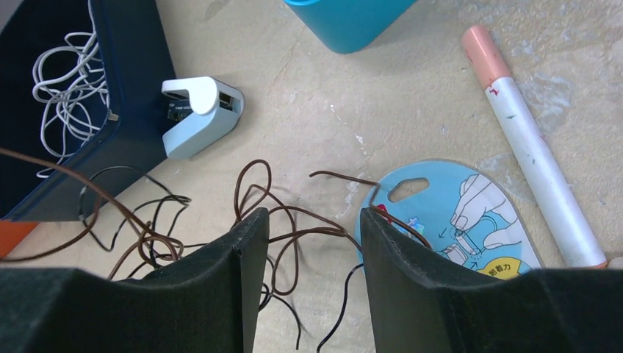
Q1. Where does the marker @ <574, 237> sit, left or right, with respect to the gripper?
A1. The marker @ <574, 237>? right.

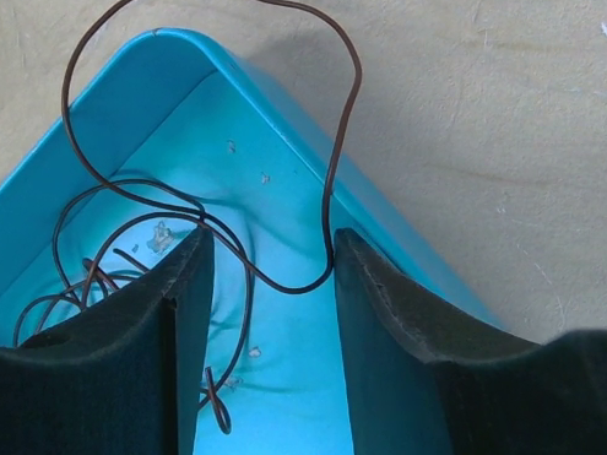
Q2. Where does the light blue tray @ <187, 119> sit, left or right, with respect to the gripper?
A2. The light blue tray @ <187, 119>? left.

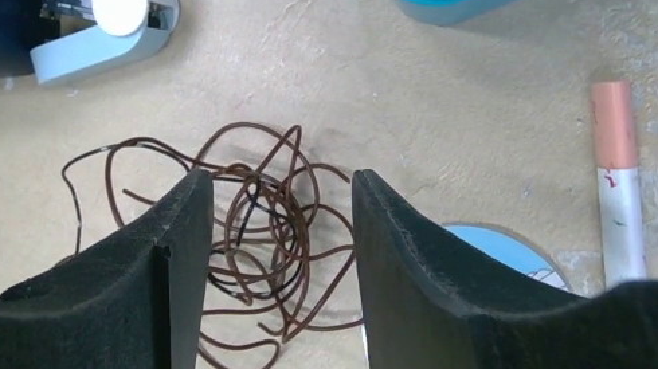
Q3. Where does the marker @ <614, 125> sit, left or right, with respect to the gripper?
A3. The marker @ <614, 125>? right.

